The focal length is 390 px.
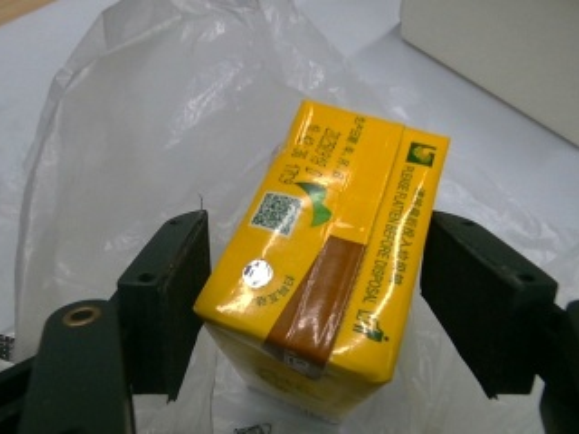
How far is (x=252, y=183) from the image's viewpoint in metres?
0.216

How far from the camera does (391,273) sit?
0.081m

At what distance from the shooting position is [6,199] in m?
0.217

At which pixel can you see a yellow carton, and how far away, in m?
[324, 263], 0.082 m

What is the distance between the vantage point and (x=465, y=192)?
0.701 ft

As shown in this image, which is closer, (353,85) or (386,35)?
(353,85)

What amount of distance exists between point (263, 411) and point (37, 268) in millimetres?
125

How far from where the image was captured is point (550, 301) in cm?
6.7

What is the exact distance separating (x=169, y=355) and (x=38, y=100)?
0.873 ft

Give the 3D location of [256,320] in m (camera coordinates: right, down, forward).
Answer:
(-0.007, 0.020, 0.077)

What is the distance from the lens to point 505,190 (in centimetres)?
21.6

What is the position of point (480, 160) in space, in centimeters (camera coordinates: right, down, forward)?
(10.9, -3.3, 22.7)

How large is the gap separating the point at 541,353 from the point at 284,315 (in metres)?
0.045

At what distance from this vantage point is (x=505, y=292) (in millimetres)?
69

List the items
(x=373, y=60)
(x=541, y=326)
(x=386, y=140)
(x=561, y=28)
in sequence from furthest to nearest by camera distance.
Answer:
(x=373, y=60) > (x=561, y=28) > (x=386, y=140) > (x=541, y=326)

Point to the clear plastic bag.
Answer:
[118,136]

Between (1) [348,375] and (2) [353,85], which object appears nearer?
(1) [348,375]

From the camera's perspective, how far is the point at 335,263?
0.268 ft
